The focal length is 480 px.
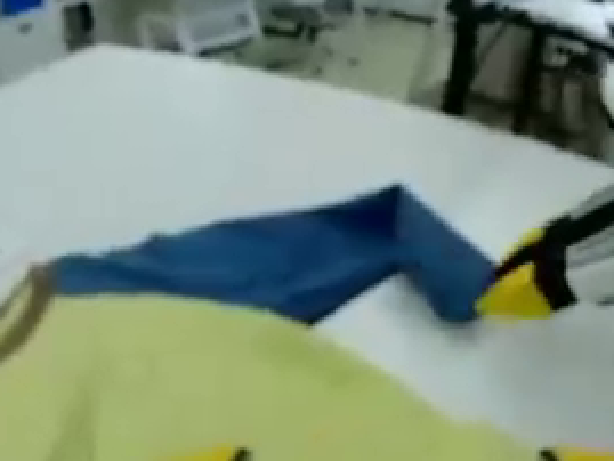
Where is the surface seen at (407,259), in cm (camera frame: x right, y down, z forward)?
(7.2, 2.0, 34.4)

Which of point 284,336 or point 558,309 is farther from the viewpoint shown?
point 284,336

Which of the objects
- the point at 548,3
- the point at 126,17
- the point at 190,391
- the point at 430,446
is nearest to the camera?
the point at 430,446

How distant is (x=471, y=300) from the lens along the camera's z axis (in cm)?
29.5

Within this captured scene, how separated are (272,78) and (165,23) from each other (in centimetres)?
173.4

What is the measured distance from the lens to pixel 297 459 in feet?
0.74

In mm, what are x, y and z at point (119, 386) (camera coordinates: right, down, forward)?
(-114, 90, 263)

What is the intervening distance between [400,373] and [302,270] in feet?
0.35

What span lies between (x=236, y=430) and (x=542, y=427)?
6.57 inches

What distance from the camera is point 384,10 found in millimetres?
4367

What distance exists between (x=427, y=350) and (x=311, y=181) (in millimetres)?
216

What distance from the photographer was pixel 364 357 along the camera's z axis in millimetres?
280

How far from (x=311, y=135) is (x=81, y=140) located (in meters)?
0.29

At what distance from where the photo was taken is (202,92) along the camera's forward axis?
663 mm

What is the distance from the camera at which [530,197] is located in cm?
42.1

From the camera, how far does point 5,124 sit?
0.63 metres

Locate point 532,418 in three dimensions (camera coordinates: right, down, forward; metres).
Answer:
(0.123, 0.105, 0.234)

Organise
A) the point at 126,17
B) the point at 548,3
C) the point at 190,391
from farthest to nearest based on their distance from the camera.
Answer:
the point at 126,17, the point at 548,3, the point at 190,391

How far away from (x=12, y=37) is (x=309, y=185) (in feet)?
6.91

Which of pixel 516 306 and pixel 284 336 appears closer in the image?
pixel 516 306

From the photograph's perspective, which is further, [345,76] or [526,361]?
[345,76]

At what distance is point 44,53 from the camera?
196.6 cm

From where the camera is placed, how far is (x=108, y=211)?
421mm
